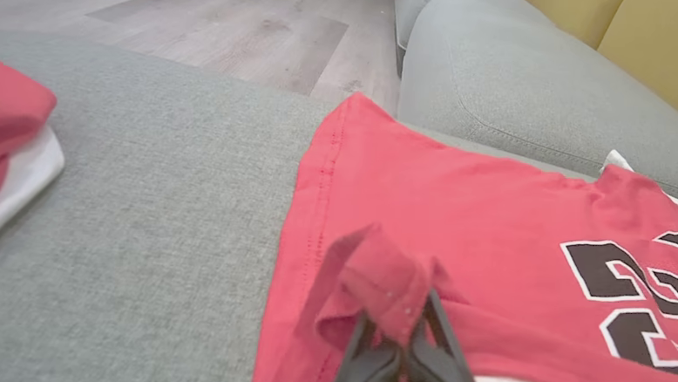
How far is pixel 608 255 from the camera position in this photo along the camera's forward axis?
206 mm

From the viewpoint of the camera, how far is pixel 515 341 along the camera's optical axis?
106 millimetres

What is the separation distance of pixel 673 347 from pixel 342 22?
224.8cm

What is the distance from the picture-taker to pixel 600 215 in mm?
251

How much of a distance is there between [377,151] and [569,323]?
142 mm

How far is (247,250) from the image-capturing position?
173 mm

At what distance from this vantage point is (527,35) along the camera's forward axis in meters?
0.949

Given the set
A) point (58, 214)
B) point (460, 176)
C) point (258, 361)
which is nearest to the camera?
point (258, 361)

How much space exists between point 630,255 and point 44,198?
0.895 ft

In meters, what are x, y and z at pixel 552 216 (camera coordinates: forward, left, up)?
(0.237, -0.125, -0.014)

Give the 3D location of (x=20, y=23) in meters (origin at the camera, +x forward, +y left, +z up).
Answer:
(1.299, 0.838, 0.438)

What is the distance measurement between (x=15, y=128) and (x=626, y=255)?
0.924 ft

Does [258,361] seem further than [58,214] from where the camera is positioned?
No

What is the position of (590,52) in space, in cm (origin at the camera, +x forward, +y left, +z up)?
(109.4, -65.7, 36.6)

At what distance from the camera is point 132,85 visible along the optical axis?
0.952 ft

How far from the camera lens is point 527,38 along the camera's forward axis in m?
0.911

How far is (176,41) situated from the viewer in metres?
1.463

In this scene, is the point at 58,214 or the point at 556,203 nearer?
the point at 58,214

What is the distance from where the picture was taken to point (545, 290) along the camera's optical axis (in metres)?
0.176

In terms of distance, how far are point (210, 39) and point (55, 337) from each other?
1.544 m

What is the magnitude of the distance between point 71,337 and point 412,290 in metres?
0.105

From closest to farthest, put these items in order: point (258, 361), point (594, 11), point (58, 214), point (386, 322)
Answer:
point (386, 322) → point (258, 361) → point (58, 214) → point (594, 11)
